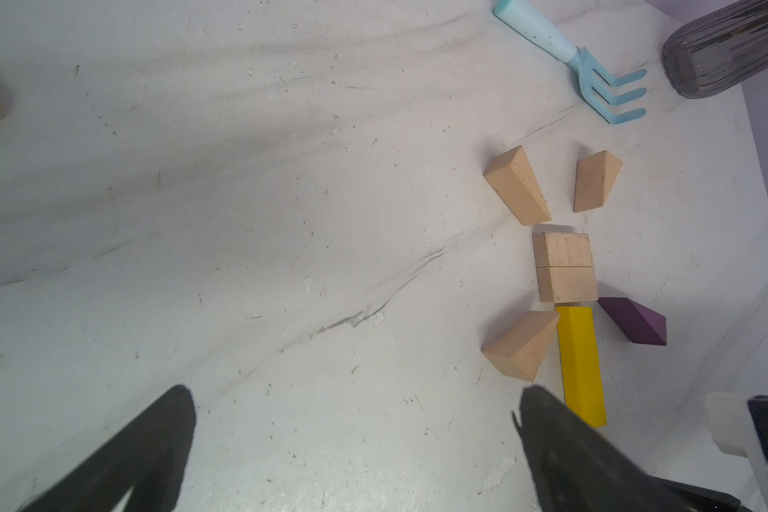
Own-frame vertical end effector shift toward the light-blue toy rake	up
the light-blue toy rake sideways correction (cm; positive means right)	23.9
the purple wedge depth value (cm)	31.4
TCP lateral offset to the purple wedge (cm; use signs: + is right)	26.1
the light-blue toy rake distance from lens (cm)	36.9
